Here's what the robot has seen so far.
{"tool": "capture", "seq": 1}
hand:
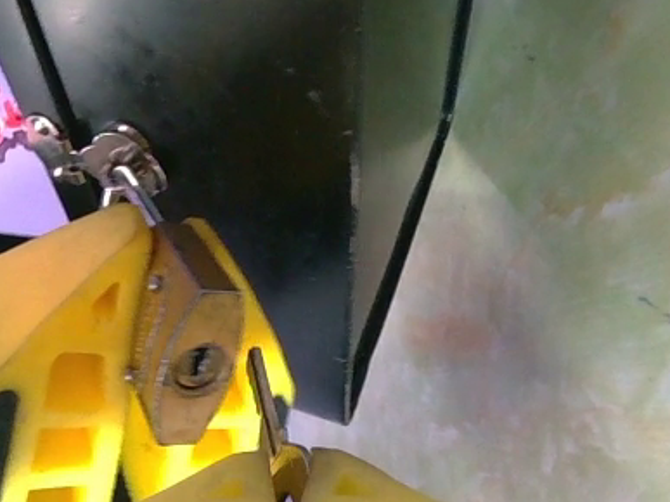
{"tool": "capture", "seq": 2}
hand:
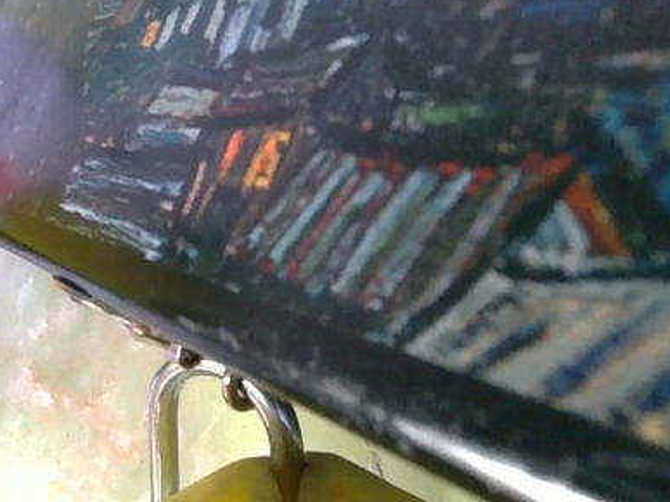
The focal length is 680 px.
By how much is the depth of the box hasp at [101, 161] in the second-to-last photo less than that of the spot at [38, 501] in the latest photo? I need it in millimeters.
62
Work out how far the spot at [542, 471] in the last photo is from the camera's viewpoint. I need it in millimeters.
42
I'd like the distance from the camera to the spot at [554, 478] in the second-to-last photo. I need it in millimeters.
245
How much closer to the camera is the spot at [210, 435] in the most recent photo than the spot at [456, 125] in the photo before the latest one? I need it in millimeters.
161
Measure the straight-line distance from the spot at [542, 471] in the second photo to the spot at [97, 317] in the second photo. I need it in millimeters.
213
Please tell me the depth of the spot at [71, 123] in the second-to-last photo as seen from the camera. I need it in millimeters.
156
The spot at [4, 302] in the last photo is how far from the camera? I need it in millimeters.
296
